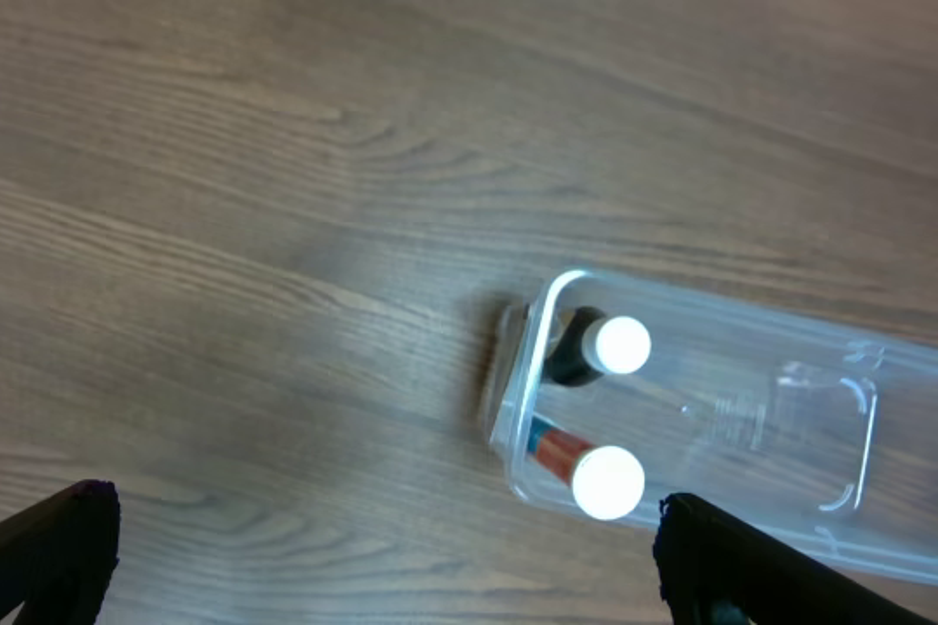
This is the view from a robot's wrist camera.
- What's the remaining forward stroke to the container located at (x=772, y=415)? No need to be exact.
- 0.27m
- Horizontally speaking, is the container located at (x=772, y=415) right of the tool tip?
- yep
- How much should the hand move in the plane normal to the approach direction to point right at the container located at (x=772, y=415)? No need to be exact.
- 0.29m right / 0.18m down
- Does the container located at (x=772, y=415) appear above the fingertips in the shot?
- yep
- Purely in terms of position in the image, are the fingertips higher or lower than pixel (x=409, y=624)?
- higher
